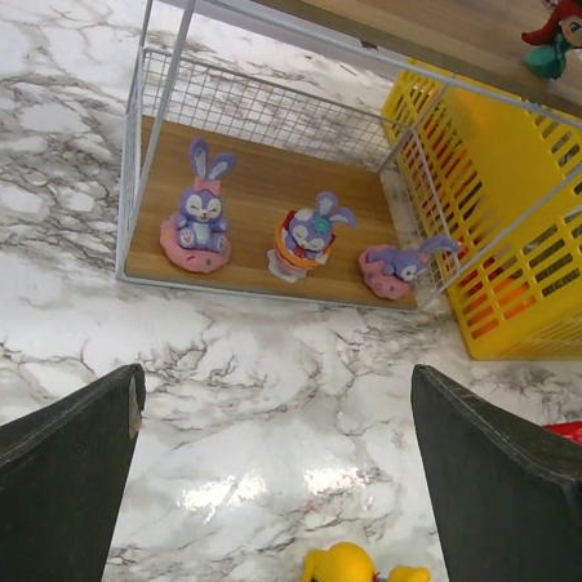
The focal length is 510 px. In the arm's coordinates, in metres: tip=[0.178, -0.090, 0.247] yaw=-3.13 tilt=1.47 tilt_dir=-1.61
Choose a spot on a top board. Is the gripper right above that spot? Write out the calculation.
Top board: pixel (467, 38)
Where the gripper would land: (138, 526)
Gap right in the picture: about 0.112 m
Gap up in the picture: about 0.245 m
Picture right, in the arm's axes = (cos(yaw), sin(yaw)) = (cos(-3.13), sin(-3.13)) = (-1.000, -0.012)
Picture up, in the arm's axes = (-sin(yaw), cos(yaw)) = (0.012, -1.000)
Move = gap right * picture right + gap up * picture up = 0.112 * (-1.000, -0.012) + 0.245 * (0.012, -1.000) = (-0.109, -0.246) m
New position = tip + move = (0.178, -0.090) + (-0.109, -0.246) = (0.069, -0.336) m
Length of the move = sqrt((-0.109)^2 + (-0.246)^2) = 0.269 m
Lined up (within 0.02 m)? 0.269 >= 0.02, so no
